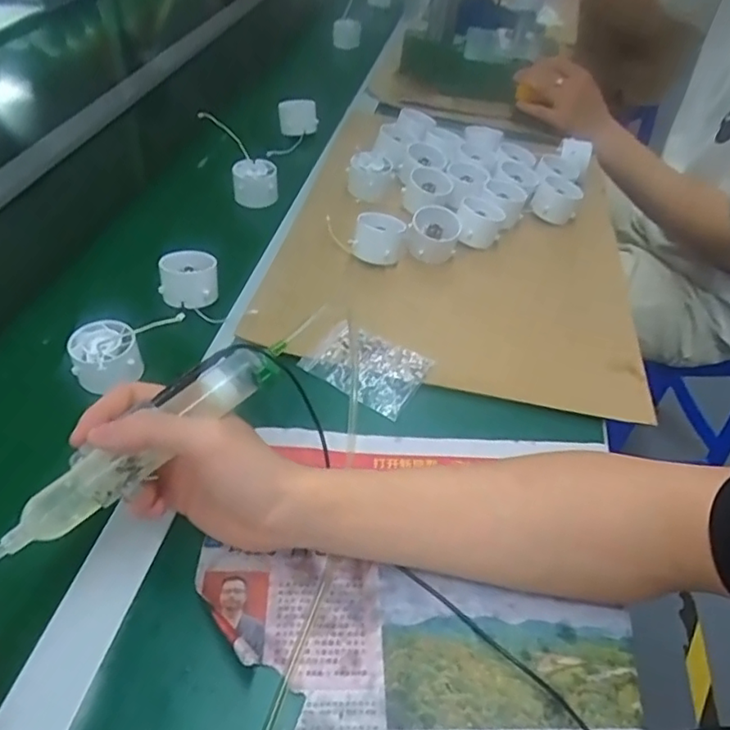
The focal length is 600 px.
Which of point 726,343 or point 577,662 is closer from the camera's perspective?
point 577,662

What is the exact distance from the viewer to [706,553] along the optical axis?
1.123 ft

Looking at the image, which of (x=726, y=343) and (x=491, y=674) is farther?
(x=726, y=343)

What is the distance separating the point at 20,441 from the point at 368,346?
28.8 centimetres

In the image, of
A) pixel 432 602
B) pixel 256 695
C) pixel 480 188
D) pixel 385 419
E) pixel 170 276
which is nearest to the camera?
pixel 256 695

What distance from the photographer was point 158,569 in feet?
1.217

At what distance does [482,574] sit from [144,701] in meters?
0.201

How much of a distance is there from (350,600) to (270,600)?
0.049 meters

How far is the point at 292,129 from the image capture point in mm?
829

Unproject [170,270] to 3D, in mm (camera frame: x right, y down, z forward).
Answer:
(-174, -85, 537)

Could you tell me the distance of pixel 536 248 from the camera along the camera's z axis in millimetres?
730

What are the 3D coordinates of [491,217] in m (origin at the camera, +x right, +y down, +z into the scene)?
(0.136, -0.158, 0.640)

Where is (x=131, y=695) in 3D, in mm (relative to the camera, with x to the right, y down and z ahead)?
(-125, 177, 320)

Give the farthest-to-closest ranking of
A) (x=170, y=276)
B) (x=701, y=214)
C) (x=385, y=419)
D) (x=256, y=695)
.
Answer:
1. (x=701, y=214)
2. (x=170, y=276)
3. (x=385, y=419)
4. (x=256, y=695)

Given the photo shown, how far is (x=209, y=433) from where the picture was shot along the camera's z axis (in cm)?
32.8

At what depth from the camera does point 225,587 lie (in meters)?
0.365

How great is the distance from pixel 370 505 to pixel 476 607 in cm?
9.9

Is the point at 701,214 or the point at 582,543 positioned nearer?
the point at 582,543

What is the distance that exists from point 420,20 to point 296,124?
572 mm

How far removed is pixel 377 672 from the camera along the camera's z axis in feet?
1.117

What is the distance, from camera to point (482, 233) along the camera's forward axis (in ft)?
2.103

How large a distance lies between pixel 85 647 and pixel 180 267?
0.329 meters

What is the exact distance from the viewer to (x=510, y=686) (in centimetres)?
34.3
